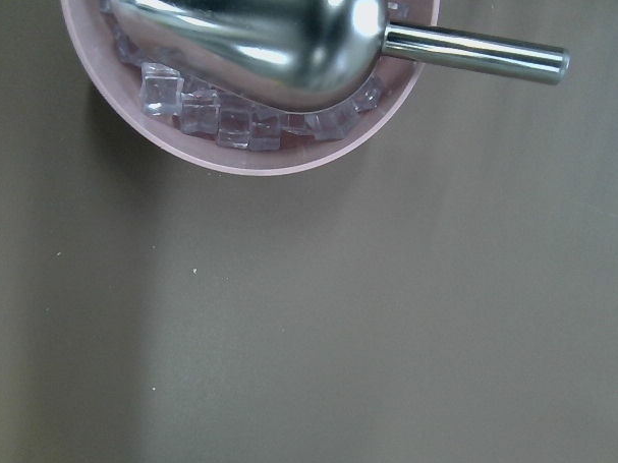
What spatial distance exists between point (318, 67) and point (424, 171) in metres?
0.15

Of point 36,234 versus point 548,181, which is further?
point 548,181

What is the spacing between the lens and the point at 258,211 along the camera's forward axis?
35.9 centimetres

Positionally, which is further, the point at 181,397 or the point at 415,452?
the point at 415,452

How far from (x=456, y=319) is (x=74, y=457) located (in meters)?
0.32

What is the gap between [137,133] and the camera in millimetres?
339

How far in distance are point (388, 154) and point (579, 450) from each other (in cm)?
32.3

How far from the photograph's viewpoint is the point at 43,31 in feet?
1.05

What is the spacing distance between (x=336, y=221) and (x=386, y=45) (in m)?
0.15

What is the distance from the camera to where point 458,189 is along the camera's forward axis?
37.8 cm

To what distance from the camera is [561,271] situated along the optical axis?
0.40 metres

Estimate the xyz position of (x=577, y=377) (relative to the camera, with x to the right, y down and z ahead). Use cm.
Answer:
(23.7, 12.8, 41.5)

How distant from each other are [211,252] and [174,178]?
0.06m

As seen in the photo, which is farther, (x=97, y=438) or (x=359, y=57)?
(x=97, y=438)

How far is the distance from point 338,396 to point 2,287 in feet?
0.88

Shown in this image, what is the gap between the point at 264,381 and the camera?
0.38 metres

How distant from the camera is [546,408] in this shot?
0.41 metres

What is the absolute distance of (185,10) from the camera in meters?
0.24

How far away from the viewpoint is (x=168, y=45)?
10.22 inches

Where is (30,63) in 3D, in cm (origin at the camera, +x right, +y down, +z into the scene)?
(-19.2, -11.6, 32.3)

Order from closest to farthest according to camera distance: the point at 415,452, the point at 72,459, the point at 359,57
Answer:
the point at 359,57
the point at 72,459
the point at 415,452

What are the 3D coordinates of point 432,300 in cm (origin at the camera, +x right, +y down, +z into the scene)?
(10.1, 5.7, 38.7)

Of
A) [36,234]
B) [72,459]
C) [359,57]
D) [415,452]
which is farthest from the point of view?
[415,452]
